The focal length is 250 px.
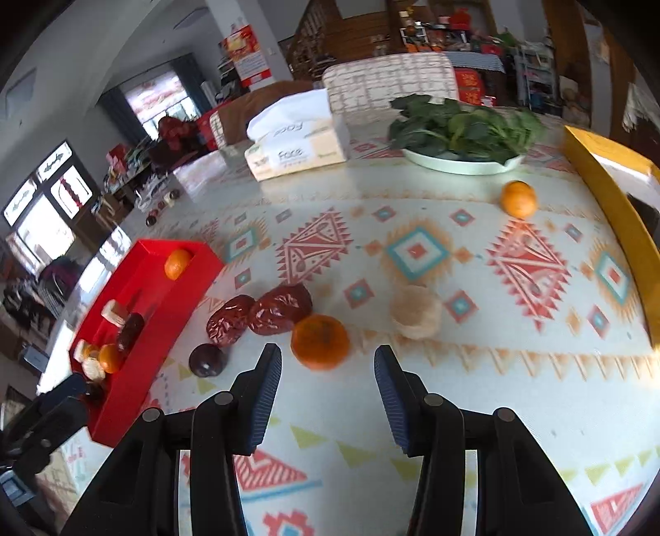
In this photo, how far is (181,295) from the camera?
8.33 inches

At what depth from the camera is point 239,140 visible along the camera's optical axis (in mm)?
815

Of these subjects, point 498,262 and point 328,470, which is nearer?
point 328,470

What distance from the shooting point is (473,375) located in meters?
0.118

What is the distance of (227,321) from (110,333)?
262mm

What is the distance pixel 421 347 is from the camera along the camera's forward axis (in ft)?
0.458

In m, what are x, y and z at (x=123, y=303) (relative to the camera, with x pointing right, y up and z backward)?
(-0.305, -0.029, -0.293)

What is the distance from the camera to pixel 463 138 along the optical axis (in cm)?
20.0

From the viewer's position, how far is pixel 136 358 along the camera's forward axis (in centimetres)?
17.2

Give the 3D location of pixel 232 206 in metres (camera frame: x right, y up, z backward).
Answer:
(-0.136, 0.114, -0.342)

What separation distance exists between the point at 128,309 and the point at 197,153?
353.3cm

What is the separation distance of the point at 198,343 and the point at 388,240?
186mm

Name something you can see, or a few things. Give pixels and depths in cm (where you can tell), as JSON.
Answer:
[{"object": "dark plum", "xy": [208, 360], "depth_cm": 15.9}, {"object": "tissue box", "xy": [297, 140], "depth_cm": 29.4}, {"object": "yellow tray", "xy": [618, 206]}, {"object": "pale chunk", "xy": [416, 311], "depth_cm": 13.5}, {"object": "red tray", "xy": [161, 313], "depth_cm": 19.3}]

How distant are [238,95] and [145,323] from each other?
9.582ft

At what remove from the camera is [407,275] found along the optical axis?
17.4 cm

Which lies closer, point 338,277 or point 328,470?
point 328,470

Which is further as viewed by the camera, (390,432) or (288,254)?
(288,254)

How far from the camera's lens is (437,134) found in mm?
224
